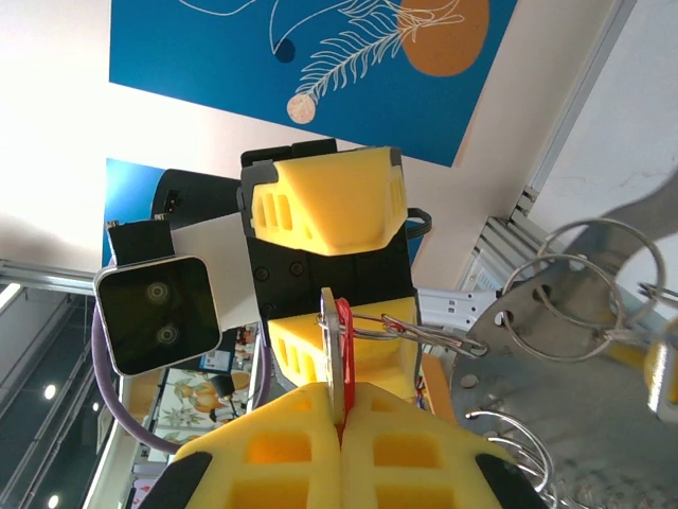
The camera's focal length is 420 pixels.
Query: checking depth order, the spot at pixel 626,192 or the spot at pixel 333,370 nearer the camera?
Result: The spot at pixel 333,370 is closer to the camera.
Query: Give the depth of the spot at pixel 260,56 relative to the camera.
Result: Looks like 26.3 in.
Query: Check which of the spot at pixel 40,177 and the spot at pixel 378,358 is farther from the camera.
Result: The more distant is the spot at pixel 40,177.
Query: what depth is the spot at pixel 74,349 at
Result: Close to 161.2 in.
